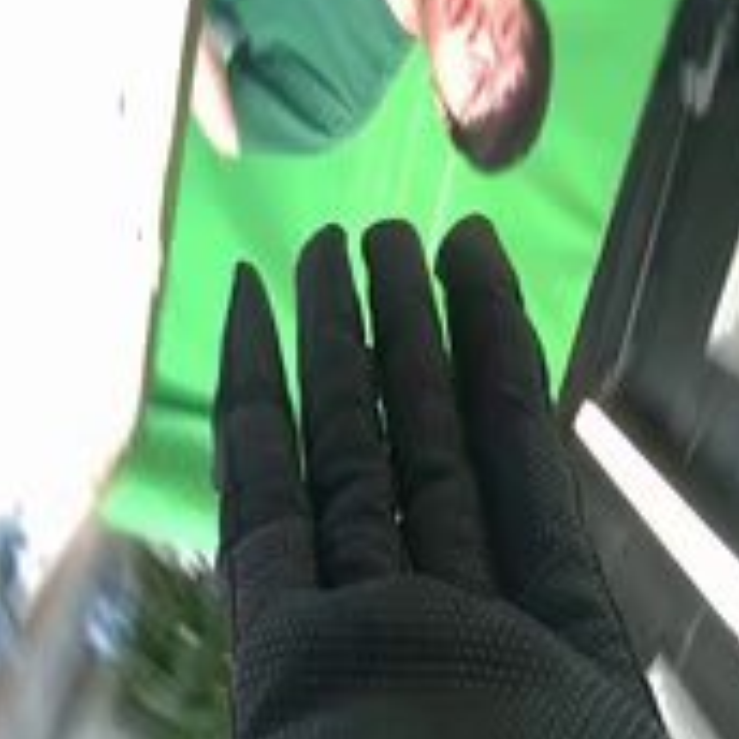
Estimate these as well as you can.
The blurred leafy plant @ 174,672 sits 1.9m from the camera.
The camera is separated from the bright light strip @ 723,586 by 1.7m.
From the lens, the spot at 165,19 is about 0.4m away.
The depth of the spot at 693,431 exceeds that of the spot at 148,58 by 1.7m.
Between the spot at 685,431 and the spot at 397,143, the lens is nearest to the spot at 397,143.
The camera is separated from the spot at 118,62 by 0.3m.
